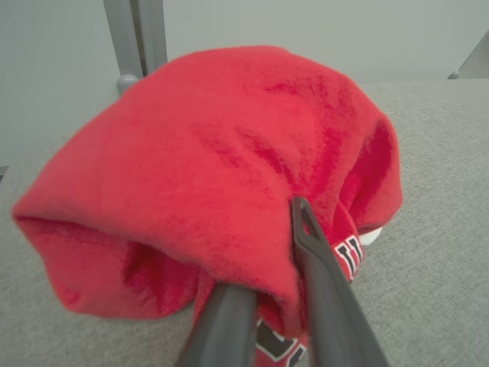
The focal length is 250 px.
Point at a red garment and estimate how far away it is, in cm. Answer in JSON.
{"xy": [151, 213], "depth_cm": 7.3}
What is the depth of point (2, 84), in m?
0.347
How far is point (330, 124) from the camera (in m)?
0.112
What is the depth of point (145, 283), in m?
0.101
